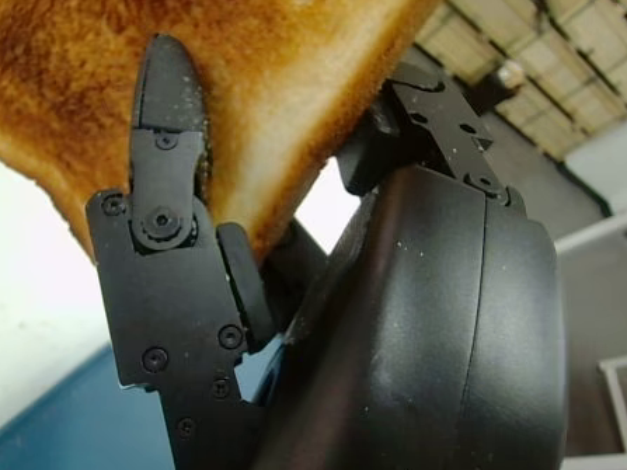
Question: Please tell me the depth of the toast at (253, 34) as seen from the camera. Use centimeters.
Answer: about 9.7 centimeters

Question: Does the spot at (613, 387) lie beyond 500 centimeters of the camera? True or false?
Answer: false

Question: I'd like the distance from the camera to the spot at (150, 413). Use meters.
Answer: about 0.232 meters

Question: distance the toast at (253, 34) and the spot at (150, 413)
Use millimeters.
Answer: about 217 millimeters

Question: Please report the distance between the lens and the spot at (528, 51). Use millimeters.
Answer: about 3342 millimeters

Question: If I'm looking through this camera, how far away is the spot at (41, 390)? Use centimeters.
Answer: about 20.2 centimeters

